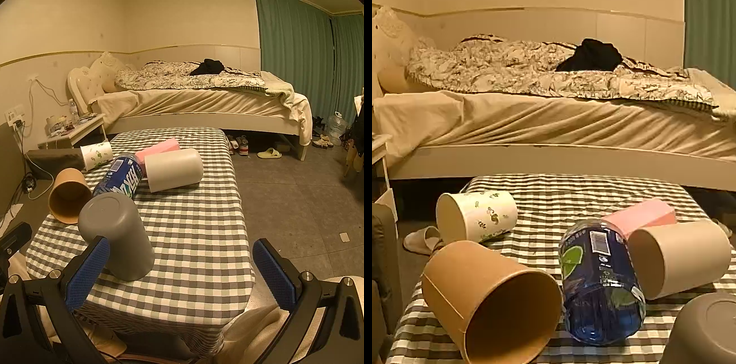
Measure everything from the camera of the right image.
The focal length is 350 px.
Query: The beige cup at pixel (681, 256) vs the white floral cup at pixel (479, 216): is the first one nearer the camera?
A: No
B: Yes
Result: B
Query: Work out how far the blue bottle at pixel (601, 284) is from the camera's viewpoint.
A: 40.5 cm
B: 15.3 cm
C: 24.9 cm
Result: C
Query: Depth estimate for the bed at pixel (567, 117), please.
A: 835.5 cm
B: 457.3 cm
C: 137.0 cm
D: 250.3 cm
Result: C
Query: How far into the scene is the pink box at pixel (644, 216), counting from the camera?
A: 21.6 cm
B: 38.0 cm
Result: B
Query: camera to the surface at (721, 122) distance pls
A: 32.3 cm
B: 136.1 cm
C: 279.4 cm
D: 66.3 cm
Result: B
Query: Which lies at the greater depth: the surface at (502, 147) or the surface at (637, 219)?
A: the surface at (502, 147)
B: the surface at (637, 219)
Result: A
